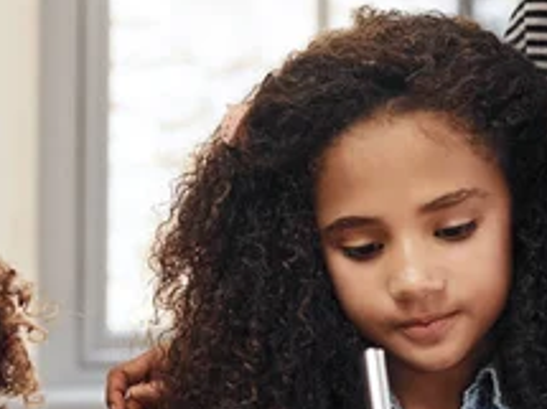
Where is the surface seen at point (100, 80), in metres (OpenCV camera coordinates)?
(-0.26, -0.19, 2.75)

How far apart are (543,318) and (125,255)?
1383 millimetres

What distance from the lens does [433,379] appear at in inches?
60.3

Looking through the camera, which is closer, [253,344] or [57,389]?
[253,344]

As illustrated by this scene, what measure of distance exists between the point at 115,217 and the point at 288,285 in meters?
1.32

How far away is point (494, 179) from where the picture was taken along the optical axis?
1489 mm

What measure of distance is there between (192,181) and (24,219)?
1096 millimetres

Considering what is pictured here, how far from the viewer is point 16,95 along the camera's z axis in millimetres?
2674

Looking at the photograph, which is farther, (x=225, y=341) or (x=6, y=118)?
(x=6, y=118)

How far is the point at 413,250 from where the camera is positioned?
1.42 metres

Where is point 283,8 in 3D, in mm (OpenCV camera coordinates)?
(16, -312, 2936)

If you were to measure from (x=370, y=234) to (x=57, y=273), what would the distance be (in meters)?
1.35

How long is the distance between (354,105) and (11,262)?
126cm

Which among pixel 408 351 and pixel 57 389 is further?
pixel 57 389

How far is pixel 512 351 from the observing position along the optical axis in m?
1.52

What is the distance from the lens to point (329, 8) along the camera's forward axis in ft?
9.70

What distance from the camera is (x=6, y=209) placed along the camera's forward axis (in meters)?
2.67

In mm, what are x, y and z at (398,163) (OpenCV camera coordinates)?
(99, -32, 1457)

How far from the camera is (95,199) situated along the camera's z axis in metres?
2.76

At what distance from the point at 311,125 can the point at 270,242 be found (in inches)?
4.2

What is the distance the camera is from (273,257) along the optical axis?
1.54 metres
